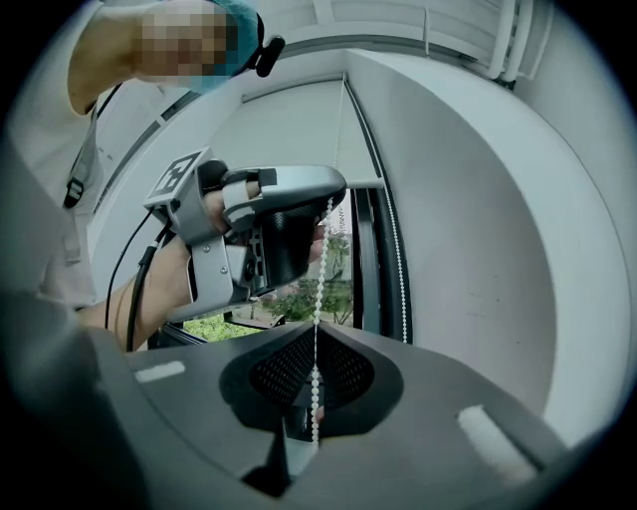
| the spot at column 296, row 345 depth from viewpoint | 81 mm. |
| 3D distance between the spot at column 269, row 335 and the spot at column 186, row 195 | 115 mm. |
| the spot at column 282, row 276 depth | 137 mm. |
